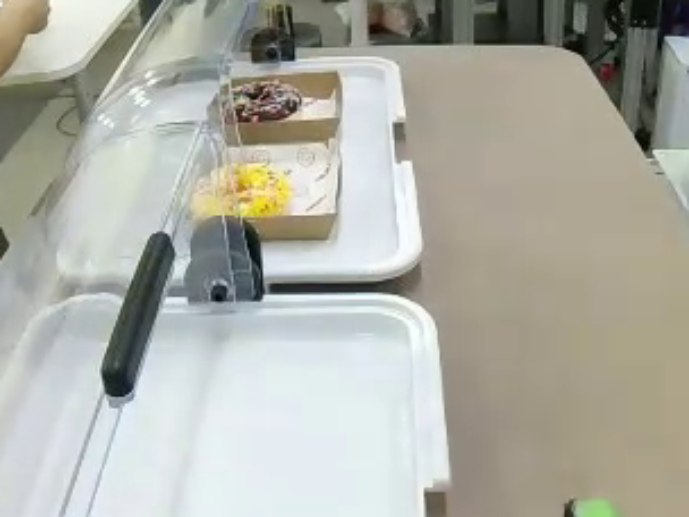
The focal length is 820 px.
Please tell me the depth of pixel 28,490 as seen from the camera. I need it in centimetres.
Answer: 26.0 centimetres
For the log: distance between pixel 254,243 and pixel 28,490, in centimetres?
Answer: 35.7 centimetres
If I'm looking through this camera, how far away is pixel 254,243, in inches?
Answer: 23.7 inches
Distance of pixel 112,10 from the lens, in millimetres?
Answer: 1345 millimetres
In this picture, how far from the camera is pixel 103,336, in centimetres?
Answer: 32.1 centimetres
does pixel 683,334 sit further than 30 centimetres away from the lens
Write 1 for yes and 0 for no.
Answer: 1
